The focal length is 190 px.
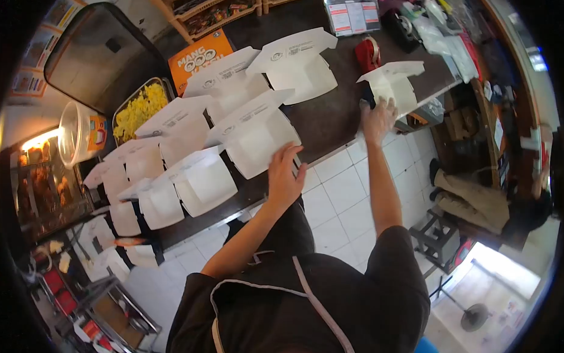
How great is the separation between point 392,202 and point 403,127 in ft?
4.127

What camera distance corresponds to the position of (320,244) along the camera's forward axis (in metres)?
1.507

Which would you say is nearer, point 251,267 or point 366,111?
point 251,267

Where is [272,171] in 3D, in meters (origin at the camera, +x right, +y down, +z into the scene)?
(-0.021, -0.010, 0.415)

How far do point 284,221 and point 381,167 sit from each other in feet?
1.285

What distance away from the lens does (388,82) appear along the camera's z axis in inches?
21.42

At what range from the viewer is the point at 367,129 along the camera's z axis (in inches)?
17.83

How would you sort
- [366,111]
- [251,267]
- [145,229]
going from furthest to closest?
[145,229], [366,111], [251,267]

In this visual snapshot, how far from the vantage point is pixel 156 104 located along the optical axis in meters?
0.505

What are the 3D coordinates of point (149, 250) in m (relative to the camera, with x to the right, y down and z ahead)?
(-0.640, 0.360, 0.674)

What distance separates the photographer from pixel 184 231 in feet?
1.805

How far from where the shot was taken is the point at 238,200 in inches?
21.60

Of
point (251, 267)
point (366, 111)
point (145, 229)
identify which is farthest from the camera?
point (145, 229)

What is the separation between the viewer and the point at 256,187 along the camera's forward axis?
0.559 meters

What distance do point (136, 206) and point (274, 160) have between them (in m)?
0.550

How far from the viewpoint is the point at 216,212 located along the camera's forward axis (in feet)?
1.784

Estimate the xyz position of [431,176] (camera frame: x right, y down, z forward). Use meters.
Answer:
(1.515, 0.003, 1.422)

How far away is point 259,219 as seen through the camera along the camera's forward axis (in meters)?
0.390

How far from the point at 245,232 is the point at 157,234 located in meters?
0.407

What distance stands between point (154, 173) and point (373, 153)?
0.769m

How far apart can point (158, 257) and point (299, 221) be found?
0.590 meters

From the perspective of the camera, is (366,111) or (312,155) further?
(312,155)
